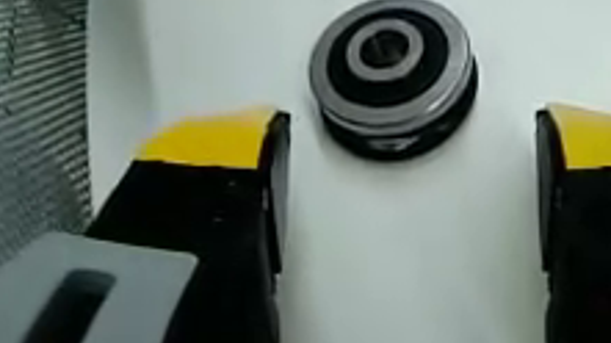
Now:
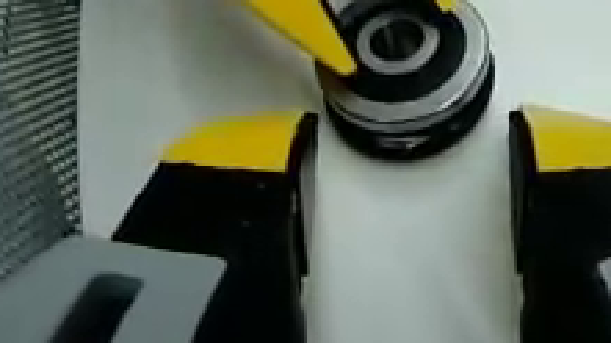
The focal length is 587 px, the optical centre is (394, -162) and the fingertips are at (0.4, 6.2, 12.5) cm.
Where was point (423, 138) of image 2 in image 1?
[412, 139]
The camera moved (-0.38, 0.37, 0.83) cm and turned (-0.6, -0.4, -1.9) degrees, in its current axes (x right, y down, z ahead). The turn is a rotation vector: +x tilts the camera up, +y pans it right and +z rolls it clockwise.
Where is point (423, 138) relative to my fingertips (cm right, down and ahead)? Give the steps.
Match in image 1: (412, 139)
Lens distortion: too large to triangulate
Depth ≈ 11.7 cm
Right of the camera ≈ 0.6 cm
Down from the camera ≈ 6.6 cm
Offset = (right, down, depth) - fingertips = (0.6, 6.6, 11.7) - (0.4, 6.2, 12.5) = (0.2, 0.4, -0.8) cm
If I closed now, would that point be between the fingertips? yes
